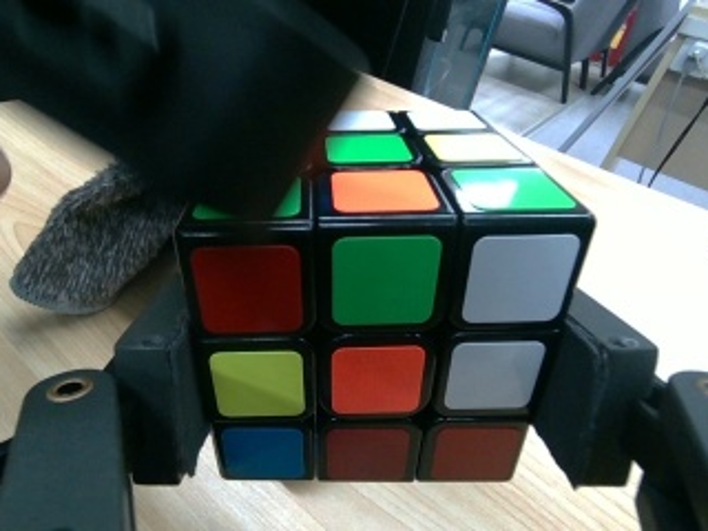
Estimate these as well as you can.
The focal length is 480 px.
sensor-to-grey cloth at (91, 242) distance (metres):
0.211
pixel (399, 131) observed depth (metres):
0.096
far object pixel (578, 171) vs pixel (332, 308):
pixel (578, 171)
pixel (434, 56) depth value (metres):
1.614
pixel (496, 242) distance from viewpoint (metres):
0.070
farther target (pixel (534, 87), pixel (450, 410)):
pixel (534, 87)
